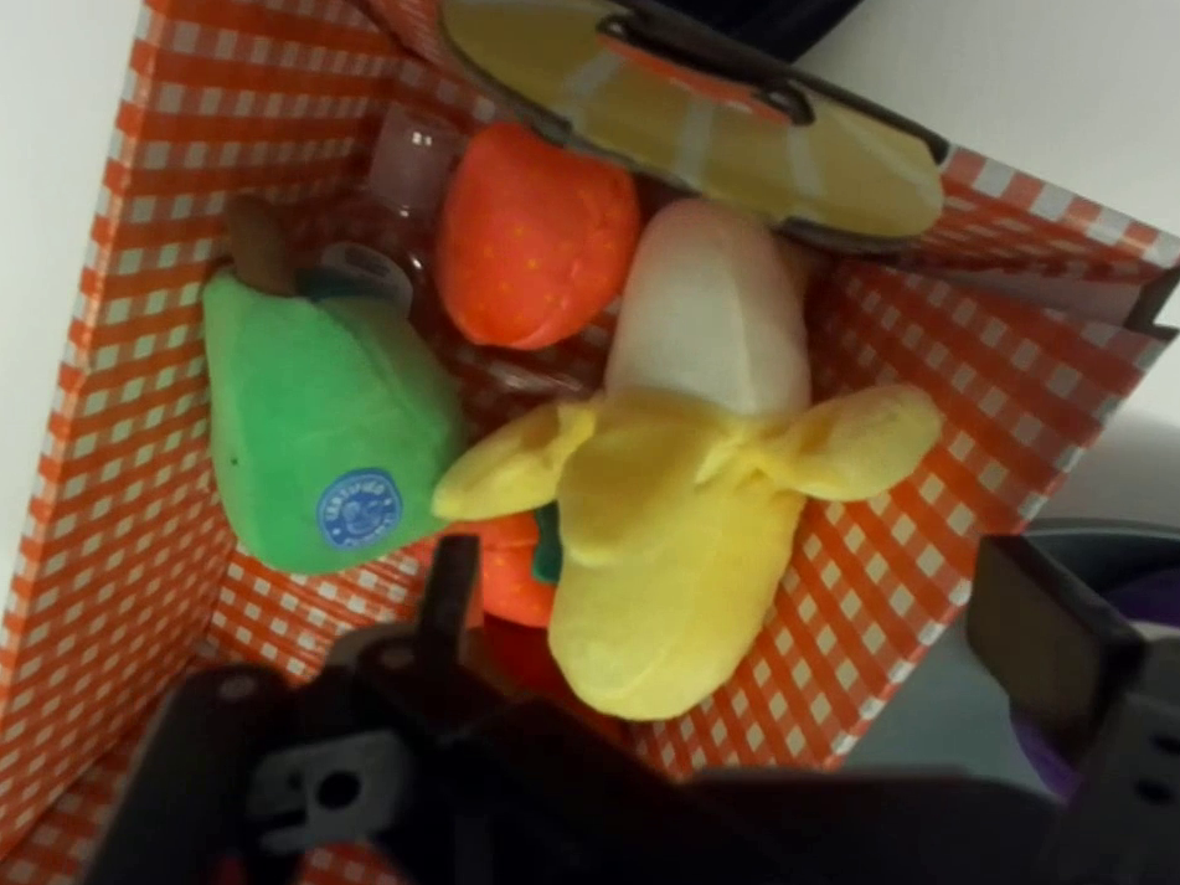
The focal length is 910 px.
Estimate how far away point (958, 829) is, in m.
0.089
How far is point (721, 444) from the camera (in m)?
0.197
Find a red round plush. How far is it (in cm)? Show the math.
Location: (540, 221)
Opposite edges: (443, 215), (626, 276)
Apparent size = √((626 - 443)² + (276 - 215)²) = 193 px
Actual size ≈ 4.4 cm
Depth = focal length × actual size / apparent size = 910 × 4.4 / 193 = 20.7 cm
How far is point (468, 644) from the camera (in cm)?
13.1
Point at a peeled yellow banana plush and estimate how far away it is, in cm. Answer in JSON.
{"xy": [684, 463], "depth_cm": 19.3}
